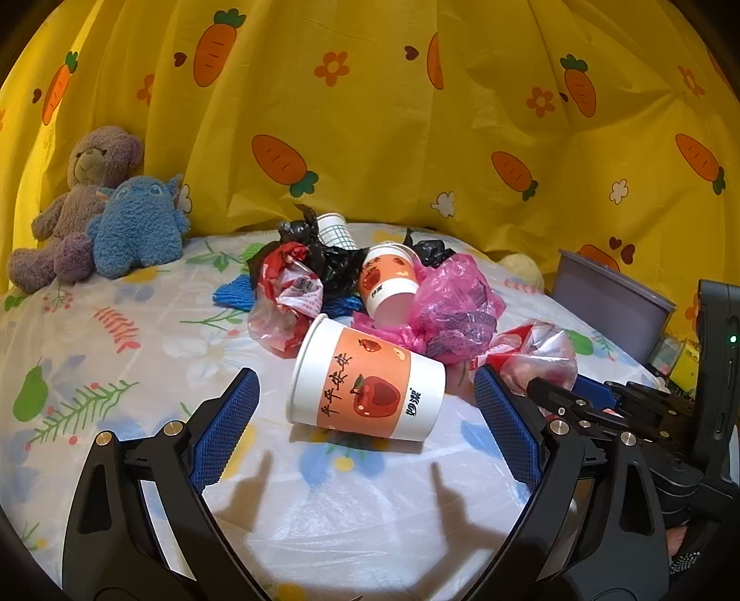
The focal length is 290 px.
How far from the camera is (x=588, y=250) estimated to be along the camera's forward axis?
0.538 meters

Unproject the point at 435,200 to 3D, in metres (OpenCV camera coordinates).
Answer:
(0.140, -0.190, 0.536)

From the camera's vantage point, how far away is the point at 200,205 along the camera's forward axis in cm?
42.0

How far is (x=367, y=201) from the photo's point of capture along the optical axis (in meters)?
0.553

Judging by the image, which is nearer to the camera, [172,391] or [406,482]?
[406,482]

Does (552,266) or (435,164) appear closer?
(435,164)

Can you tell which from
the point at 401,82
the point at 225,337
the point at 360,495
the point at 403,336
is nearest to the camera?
the point at 360,495

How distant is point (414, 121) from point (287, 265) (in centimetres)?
38.1

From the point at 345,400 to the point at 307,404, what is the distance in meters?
0.020

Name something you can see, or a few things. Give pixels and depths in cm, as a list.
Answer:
- toppled paper cup [370,389]: 13.8 cm

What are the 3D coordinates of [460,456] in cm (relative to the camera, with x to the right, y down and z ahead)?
(6.0, 10.3, 15.1)

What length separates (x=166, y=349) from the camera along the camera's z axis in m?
0.207

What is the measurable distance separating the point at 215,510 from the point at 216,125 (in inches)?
19.51

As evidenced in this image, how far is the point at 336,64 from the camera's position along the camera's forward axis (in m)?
0.419

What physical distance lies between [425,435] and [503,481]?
0.064m

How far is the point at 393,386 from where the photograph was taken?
0.461ft

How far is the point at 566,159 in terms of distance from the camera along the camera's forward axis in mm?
562

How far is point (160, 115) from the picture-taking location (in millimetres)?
341
